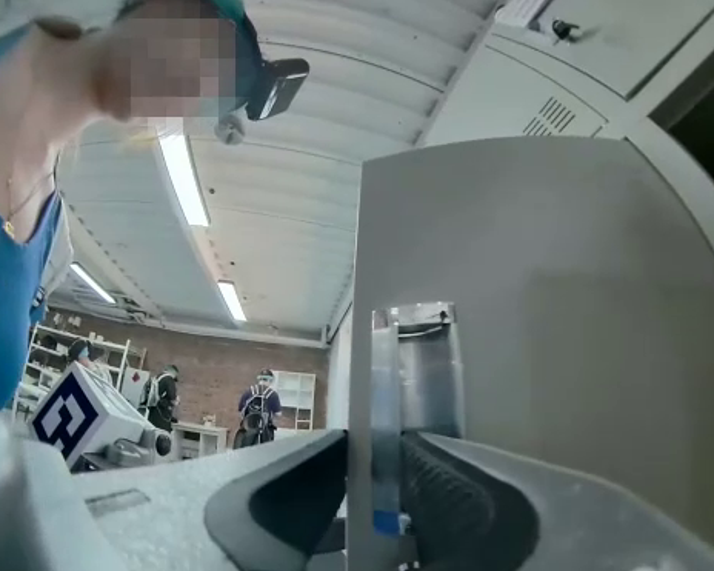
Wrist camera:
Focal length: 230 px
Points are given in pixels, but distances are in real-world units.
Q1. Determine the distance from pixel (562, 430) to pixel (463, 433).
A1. around 6 cm

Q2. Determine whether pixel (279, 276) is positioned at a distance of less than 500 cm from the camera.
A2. yes

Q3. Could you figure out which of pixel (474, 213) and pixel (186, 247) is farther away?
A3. pixel (186, 247)

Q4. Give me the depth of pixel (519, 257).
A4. around 12 cm

